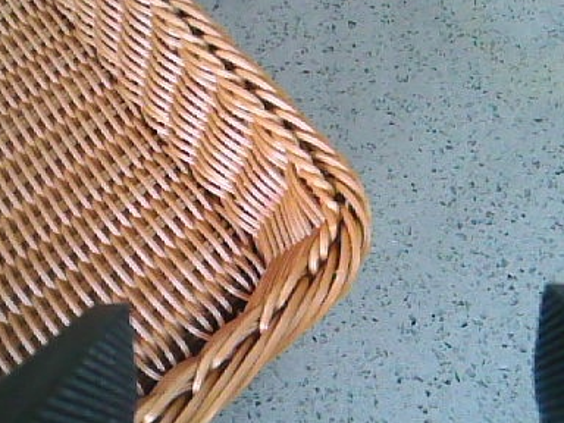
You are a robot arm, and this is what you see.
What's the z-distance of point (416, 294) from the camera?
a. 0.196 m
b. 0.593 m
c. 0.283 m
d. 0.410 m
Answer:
c
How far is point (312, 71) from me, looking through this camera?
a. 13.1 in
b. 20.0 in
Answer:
a
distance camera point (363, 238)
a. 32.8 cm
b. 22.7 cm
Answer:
b
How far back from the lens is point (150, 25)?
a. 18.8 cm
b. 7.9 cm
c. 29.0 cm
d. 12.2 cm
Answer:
c
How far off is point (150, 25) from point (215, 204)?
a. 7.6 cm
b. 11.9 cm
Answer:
a
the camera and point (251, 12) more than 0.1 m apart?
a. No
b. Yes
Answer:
b
